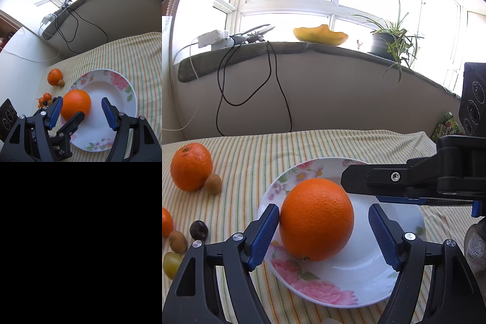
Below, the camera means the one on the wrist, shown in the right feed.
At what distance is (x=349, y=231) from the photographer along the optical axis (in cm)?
11.0

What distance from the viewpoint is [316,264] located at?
0.115 metres

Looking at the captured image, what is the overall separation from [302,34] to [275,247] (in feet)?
1.686

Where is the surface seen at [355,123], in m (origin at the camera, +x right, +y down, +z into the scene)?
(0.117, -0.142, 0.547)

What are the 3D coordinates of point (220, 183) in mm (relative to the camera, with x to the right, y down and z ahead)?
(-139, 29, 170)

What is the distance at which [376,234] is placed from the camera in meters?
0.090

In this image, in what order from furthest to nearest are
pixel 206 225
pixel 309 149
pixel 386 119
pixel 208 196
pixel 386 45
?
1. pixel 386 119
2. pixel 386 45
3. pixel 309 149
4. pixel 208 196
5. pixel 206 225

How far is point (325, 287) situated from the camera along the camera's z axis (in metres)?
0.091

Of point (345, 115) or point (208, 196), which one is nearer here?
point (208, 196)

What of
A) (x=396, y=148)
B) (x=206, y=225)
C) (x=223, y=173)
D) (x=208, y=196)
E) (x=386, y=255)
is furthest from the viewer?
(x=396, y=148)

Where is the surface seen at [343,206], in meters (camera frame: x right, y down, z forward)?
(0.014, 0.034, 0.110)

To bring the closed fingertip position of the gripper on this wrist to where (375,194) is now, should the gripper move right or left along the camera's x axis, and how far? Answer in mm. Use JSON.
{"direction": "right", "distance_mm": 30}

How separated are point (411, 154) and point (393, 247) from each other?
29.2cm

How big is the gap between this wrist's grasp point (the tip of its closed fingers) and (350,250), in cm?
6.1

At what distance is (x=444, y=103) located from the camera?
1.829 feet

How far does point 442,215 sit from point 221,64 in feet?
1.974

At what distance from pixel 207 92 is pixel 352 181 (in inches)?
19.33

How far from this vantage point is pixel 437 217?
0.179m

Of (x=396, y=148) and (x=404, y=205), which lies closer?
(x=404, y=205)

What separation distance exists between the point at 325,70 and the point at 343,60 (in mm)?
65

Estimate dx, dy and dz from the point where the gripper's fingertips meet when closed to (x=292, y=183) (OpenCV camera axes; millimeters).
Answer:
(-36, -12, 44)

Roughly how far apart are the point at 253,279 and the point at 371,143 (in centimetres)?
30.4

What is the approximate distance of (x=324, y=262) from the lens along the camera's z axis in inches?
4.74

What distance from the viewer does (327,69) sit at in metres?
0.394

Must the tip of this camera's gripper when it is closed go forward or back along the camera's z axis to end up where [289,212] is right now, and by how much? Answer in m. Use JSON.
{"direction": "back", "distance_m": 0.025}

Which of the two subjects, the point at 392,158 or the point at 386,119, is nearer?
the point at 392,158

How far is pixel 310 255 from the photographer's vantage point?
0.321ft
